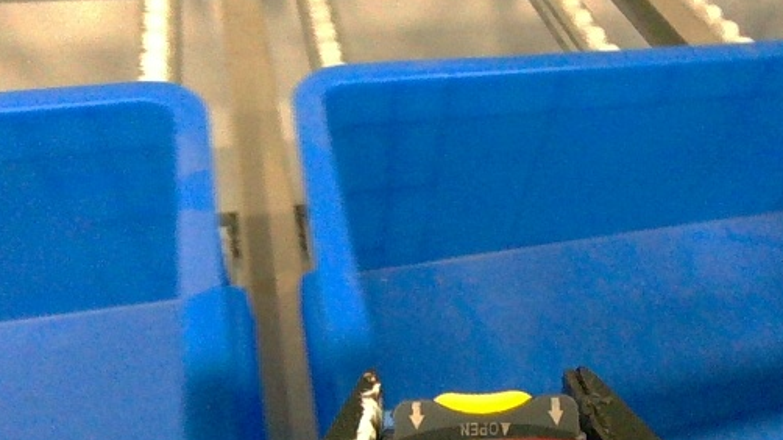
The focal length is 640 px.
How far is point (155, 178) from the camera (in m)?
0.309
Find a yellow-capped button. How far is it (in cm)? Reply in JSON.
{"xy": [492, 403], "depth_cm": 9.6}
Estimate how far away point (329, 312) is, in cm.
21.9
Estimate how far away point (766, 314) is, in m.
0.448
